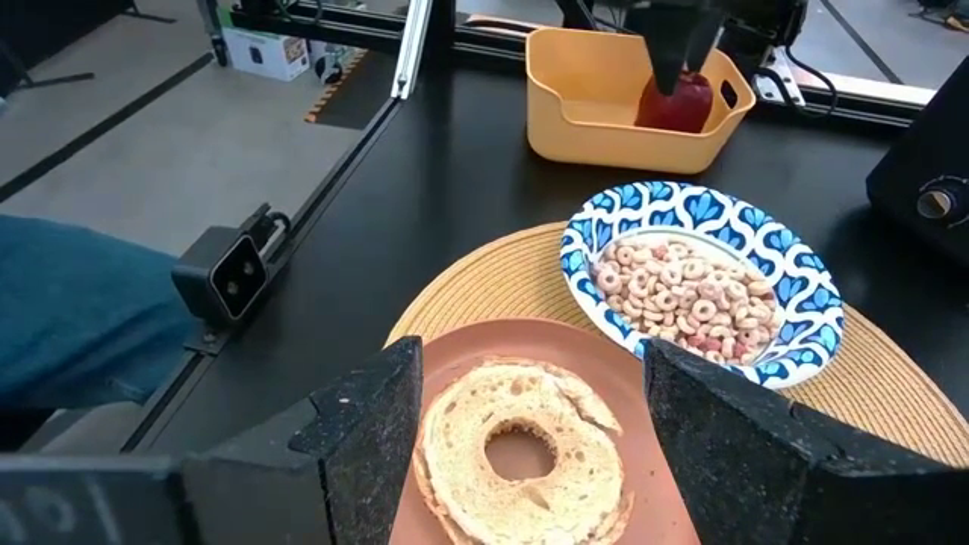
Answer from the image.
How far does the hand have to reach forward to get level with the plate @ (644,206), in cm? 28.2 centimetres or so.
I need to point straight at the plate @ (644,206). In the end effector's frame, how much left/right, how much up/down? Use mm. It's 107 millimetres to the right and 29 millimetres down in the gripper's frame.
